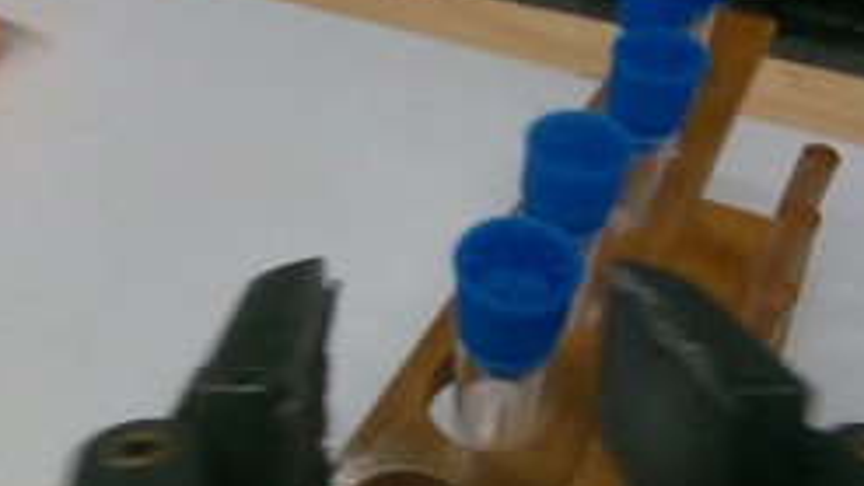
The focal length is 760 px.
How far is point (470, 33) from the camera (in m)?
0.446
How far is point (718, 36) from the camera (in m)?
0.215
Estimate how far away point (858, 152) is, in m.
0.315
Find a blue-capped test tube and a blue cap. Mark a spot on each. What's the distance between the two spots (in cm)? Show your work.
Blue-capped test tube: pixel (655, 71), depth ≈ 14.0 cm
Blue cap: pixel (519, 263), depth ≈ 8.6 cm
Offset in the image plane ≈ 5.0 cm
Depth offset = 14.0 - 8.6 = 5.4 cm
Total distance = sqrt(offset in the image plane^2 + depth offset^2) = sqrt(5.0^2 + 5.4^2) = 7.4 cm
